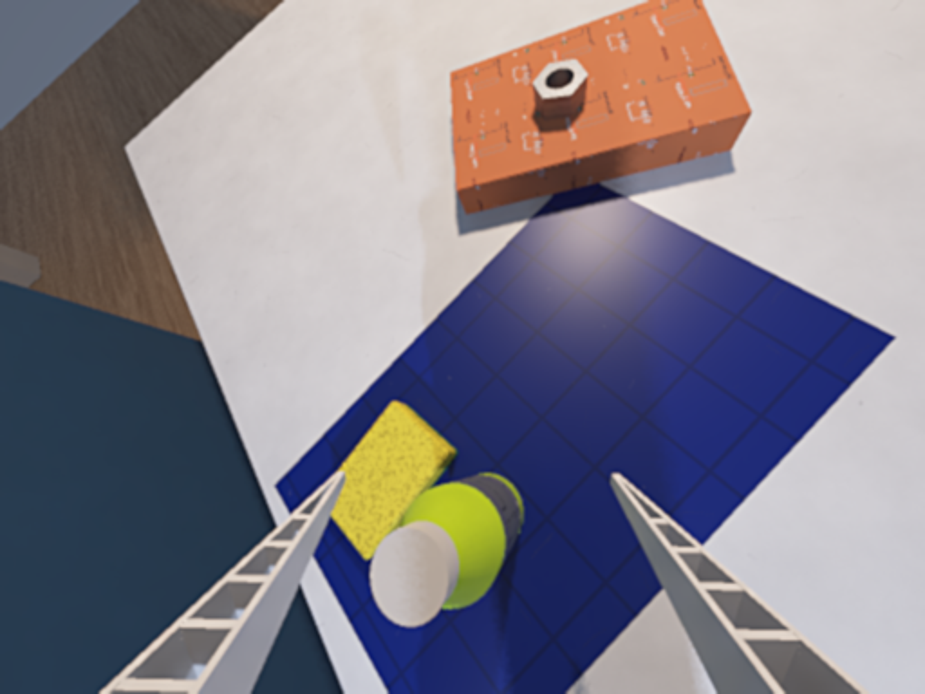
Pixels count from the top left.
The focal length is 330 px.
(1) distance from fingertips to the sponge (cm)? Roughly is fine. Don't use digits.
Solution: Fourteen centimetres
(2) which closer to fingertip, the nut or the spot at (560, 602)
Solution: The spot at (560, 602)
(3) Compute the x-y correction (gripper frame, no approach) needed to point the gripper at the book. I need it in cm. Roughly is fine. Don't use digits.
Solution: Twelve centimetres to the right / nineteen centimetres up
